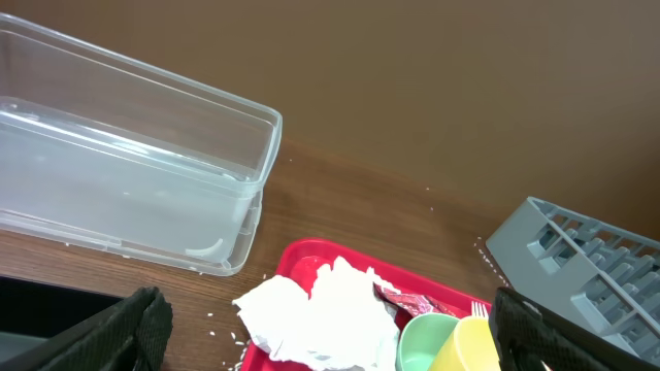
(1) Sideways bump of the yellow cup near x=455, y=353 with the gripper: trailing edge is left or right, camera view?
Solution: left
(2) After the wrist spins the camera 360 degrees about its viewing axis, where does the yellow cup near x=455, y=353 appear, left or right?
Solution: right
